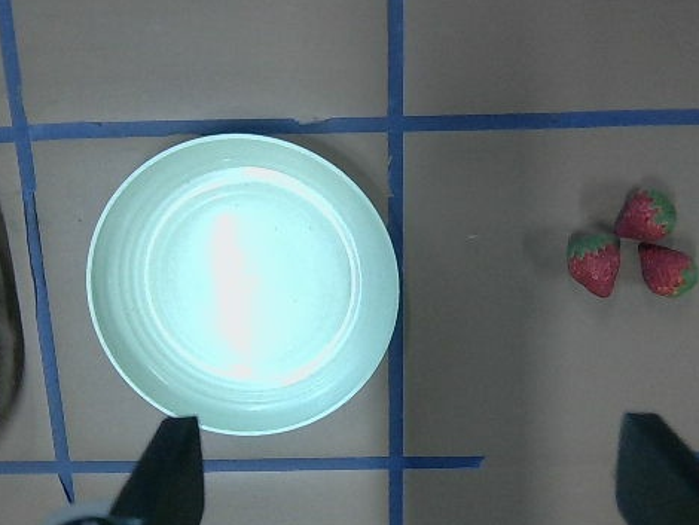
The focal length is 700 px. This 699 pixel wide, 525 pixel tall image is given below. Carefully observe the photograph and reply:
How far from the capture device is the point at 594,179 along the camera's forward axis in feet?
1.466

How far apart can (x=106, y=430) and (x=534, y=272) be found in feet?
1.043

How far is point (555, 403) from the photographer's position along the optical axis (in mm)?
485

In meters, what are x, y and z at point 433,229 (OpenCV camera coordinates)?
(0.055, -0.021, 0.456)

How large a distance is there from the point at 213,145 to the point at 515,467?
0.306m

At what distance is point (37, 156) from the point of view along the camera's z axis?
17.71 inches

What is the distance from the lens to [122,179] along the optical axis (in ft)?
1.483

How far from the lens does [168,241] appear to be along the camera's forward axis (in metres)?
0.453

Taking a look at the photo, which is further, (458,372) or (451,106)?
(458,372)

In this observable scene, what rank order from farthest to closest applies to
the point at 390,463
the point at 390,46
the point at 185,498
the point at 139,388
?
the point at 390,463, the point at 139,388, the point at 390,46, the point at 185,498

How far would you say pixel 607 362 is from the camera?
47.7cm

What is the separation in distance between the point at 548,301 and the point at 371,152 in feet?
0.510

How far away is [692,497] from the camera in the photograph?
0.112 metres

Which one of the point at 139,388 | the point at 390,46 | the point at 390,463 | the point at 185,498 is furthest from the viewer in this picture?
the point at 390,463

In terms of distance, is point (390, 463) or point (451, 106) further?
point (390, 463)

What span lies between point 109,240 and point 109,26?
0.433 feet

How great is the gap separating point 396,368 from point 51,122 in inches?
10.89

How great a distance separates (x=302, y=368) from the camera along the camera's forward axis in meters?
0.472

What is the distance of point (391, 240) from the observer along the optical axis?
458mm

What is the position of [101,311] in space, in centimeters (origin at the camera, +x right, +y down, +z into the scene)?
(-16.0, 3.2, 45.1)

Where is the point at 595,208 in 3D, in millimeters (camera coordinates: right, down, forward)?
(160, -35, 452)

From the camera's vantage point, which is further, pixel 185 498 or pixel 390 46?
pixel 390 46

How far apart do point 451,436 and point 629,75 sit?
0.878ft
